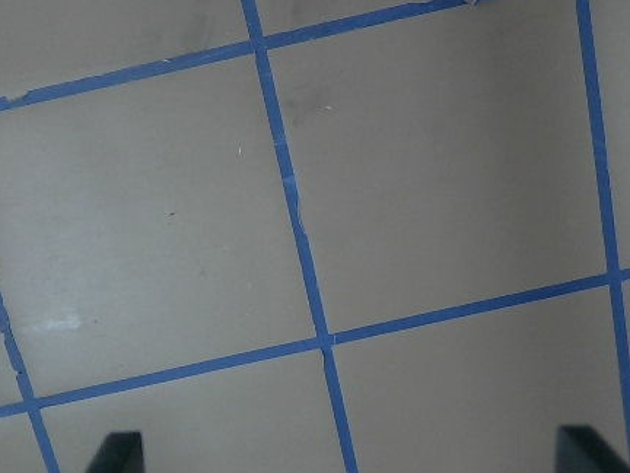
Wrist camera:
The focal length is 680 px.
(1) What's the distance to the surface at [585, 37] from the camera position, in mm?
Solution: ~500 millimetres
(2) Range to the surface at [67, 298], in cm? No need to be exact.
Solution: ~53 centimetres
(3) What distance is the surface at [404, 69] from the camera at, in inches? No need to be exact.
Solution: ~20 inches
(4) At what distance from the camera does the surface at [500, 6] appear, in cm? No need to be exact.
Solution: ~49 centimetres
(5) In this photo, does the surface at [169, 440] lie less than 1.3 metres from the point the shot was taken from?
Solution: Yes
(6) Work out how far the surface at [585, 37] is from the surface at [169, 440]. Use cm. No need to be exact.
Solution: ~46 centimetres
